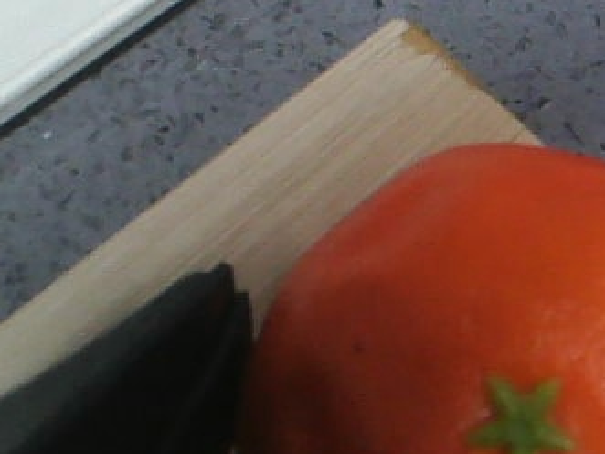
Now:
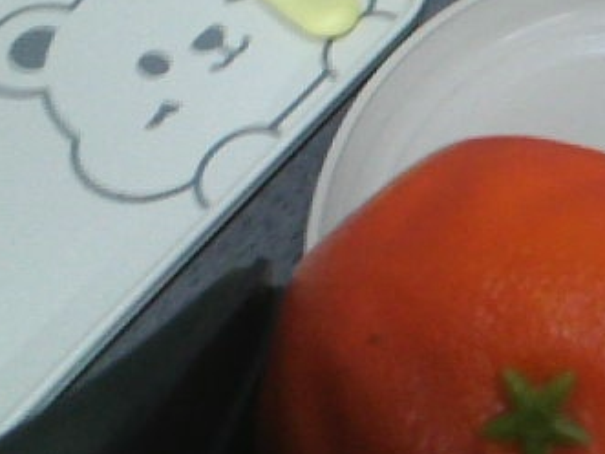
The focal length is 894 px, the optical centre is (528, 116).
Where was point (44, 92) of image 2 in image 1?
out of view
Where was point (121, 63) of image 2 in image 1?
out of view
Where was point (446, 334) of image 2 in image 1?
moved
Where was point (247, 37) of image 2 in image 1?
out of view
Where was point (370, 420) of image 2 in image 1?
on the gripper
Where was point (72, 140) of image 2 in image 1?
out of view
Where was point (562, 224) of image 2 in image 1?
moved
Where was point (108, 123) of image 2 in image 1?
out of view
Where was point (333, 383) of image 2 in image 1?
on the gripper
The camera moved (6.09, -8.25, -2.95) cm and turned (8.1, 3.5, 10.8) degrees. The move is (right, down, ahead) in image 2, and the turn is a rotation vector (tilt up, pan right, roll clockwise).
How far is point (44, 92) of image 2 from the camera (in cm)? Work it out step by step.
Same point in image 1: out of view, so can't triangulate
Depth ≈ 27.7 cm
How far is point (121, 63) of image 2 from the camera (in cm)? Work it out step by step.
Same point in image 1: out of view, so can't triangulate
Depth ≈ 28.5 cm
